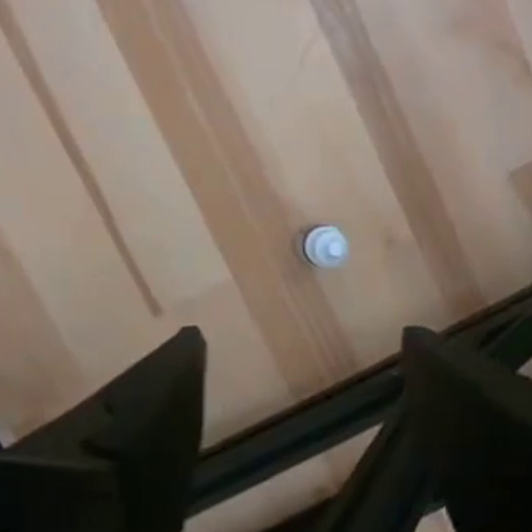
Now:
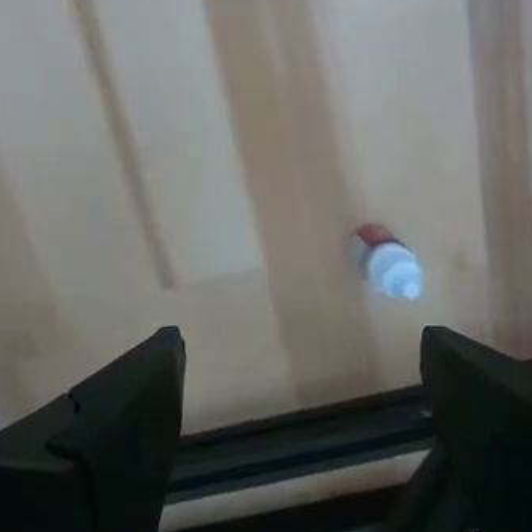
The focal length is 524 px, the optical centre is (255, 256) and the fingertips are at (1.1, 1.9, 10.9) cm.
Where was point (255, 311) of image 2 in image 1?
[234, 319]
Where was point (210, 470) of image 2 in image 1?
[222, 472]
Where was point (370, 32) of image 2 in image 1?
[266, 81]
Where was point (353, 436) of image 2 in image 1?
[343, 410]
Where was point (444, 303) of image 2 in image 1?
[393, 279]
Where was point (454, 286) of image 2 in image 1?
[394, 261]
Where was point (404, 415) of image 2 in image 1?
[383, 381]
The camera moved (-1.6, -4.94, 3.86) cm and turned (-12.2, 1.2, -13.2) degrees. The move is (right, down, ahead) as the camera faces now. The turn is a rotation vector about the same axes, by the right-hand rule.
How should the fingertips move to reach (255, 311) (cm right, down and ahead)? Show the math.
In image 1: (234, 319)
Lens distortion: small
With the camera's turn undone = (234, 319) rotated by (12.2, -1.2, 13.2) degrees = (222, 200)
Shift in y = 200 - 311 = -111 px
Pixels from centre = 200 - 256 = -56 px
Depth = (focal length * move down - pixels from centre * move ahead) / shift = (524 * (-4.94) - (-56) * 3.86) / (-111) = (-2588.56 - (-216.16)) / (-111) = -2372.4 / (-111) = 21.4 cm
Right of the camera = (x - centre x) * depth / focal length = (255 - 255) * 21.4 / 524 = 0.0 cm
Down from the camera = (y - centre y) * depth / focal length = (311 - 256) * 21.4 / 524 = 2.2 cm
Offset = (right, down, depth) - fingertips = (0.0, 2.2, 21.4) - (1.1, 1.9, 10.9) = (-1.1, 0.3, 10.5) cm
Between the fingers? no
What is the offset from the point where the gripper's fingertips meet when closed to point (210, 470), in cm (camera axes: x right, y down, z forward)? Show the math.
In image 1: (222, 472)
Lens distortion: small
With the camera's turn undone = (222, 472) rotated by (12.2, -1.2, 13.2) degrees = (180, 338)
Shift in y = 338 - 470 = -132 px
Pixels from centre = 338 - 256 = 82 px
Depth = (focal length * move down - pixels from centre * move ahead) / shift = (524 * (-4.94) - 82 * 3.86) / (-132) = (-2588.56 - 316.52) / (-132) = -2905.08 / (-132) = 22.0 cm
Right of the camera = (x - centre x) * depth / focal length = (210 - 255) * 22.0 / 524 = -1.9 cm
Down from the camera = (y - centre y) * depth / focal length = (470 - 256) * 22.0 / 524 = 9.0 cm
Offset = (right, down, depth) - fingertips = (-1.9, 9.0, 22.0) - (1.1, 1.9, 10.9) = (-3.0, 7.1, 11.1) cm
Between the fingers? no
